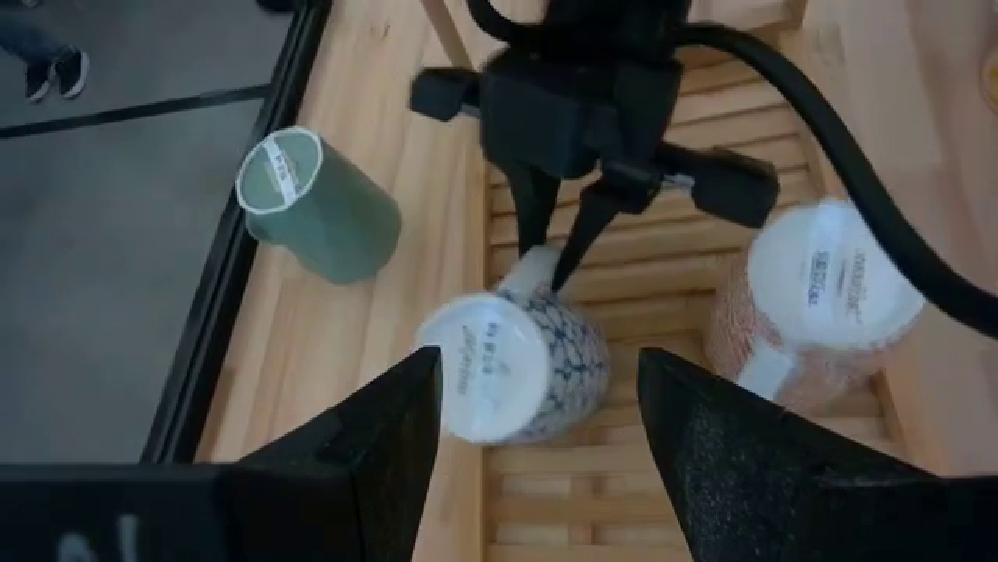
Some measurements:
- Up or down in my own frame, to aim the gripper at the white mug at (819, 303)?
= down
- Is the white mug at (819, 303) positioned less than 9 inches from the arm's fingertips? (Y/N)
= Y
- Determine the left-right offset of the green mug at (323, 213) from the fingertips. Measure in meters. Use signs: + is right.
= -0.136
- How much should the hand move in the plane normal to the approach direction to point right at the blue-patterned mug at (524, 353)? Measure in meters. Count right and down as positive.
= (-0.001, 0.054)
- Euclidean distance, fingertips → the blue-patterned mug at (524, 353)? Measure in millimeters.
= 126
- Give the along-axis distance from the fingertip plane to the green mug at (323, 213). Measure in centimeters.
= 24.9
